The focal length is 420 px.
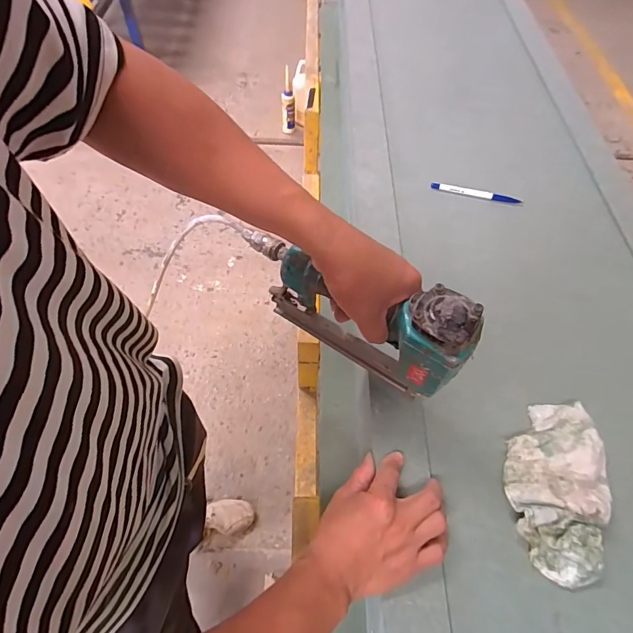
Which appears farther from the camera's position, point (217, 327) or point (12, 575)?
point (217, 327)

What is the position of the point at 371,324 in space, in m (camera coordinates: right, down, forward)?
(0.051, 0.007, 0.381)

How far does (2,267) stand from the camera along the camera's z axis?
0.178 m

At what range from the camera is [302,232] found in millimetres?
336

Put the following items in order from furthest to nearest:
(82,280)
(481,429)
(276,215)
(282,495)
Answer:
1. (282,495)
2. (481,429)
3. (276,215)
4. (82,280)

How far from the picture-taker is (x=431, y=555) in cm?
38.1

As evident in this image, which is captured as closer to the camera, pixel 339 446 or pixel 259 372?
pixel 339 446

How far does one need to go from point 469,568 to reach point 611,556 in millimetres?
149

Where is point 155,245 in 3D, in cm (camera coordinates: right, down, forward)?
(-61.7, -27.3, 159.6)

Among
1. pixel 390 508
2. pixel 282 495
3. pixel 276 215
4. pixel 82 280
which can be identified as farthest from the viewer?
pixel 282 495

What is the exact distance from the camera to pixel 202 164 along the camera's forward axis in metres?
0.310

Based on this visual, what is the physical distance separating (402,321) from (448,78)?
1.131 m

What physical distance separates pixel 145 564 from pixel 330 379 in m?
0.371

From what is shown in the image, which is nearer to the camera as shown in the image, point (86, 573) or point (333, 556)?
point (86, 573)

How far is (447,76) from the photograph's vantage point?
4.006ft

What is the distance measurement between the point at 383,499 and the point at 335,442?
0.865 ft

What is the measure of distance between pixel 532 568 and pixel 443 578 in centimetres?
9.0

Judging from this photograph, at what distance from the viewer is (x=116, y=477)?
0.933 ft

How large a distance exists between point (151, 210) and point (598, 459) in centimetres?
168.0

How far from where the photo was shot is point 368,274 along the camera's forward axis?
0.340 metres

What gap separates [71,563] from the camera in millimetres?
240

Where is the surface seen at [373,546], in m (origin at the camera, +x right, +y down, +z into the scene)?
(0.050, 0.203, 0.368)

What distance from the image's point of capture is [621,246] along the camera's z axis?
25.82 inches
